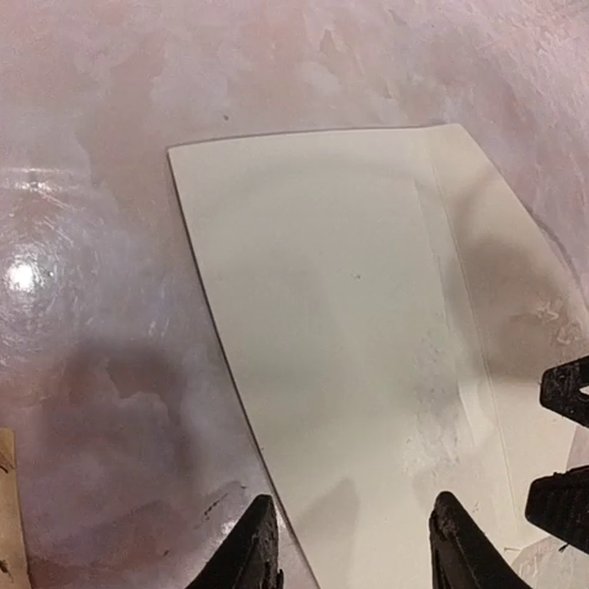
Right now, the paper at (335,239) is 3.4 inches from the gripper tips.
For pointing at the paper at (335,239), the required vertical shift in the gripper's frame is up.
